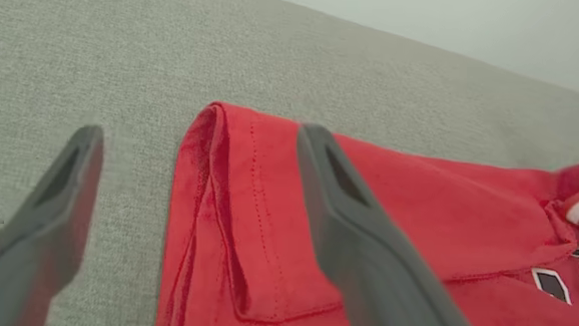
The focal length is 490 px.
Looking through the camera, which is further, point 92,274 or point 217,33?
point 217,33

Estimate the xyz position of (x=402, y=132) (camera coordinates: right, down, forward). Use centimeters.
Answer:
(7.0, -2.0, 33.1)

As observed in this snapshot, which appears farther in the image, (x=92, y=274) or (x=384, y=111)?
(x=384, y=111)

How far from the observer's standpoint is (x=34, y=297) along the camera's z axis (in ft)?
0.22

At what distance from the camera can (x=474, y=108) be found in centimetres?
41.7

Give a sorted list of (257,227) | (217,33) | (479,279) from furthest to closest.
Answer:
(217,33)
(479,279)
(257,227)

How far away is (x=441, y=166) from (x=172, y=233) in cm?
17.5

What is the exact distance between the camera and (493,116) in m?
0.42

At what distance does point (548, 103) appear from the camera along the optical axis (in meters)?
0.52

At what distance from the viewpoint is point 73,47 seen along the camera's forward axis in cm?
24.6

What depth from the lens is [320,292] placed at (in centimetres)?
19.9

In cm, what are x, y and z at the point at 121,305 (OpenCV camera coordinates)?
(-6.0, 5.1, 17.6)

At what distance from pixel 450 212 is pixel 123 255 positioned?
0.550 ft

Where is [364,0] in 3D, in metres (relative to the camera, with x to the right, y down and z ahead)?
(0.099, -0.216, 0.657)

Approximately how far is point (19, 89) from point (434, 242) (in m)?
0.21

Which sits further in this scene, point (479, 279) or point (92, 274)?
point (479, 279)

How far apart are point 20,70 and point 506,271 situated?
0.846ft

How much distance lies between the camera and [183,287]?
7.21 inches

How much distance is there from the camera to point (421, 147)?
1.080 ft

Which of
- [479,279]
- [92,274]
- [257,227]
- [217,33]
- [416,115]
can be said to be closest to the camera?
[92,274]

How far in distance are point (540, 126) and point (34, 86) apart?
40.7 centimetres

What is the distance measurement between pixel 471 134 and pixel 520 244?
0.11 metres

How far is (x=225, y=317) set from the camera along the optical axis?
18.4 cm
